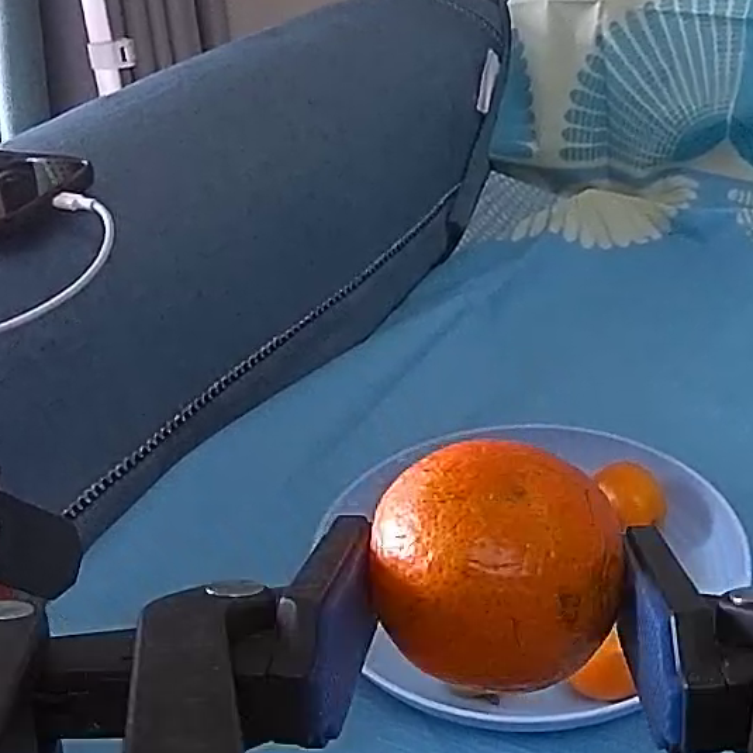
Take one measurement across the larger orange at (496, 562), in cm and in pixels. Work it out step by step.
Real size ≈ 3.1 cm
Edge pixels: (496, 441), (496, 691)
Size in the image = 691 - 441 = 250 px
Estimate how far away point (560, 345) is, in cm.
64.3
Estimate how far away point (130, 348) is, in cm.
49.7
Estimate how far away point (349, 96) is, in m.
0.695
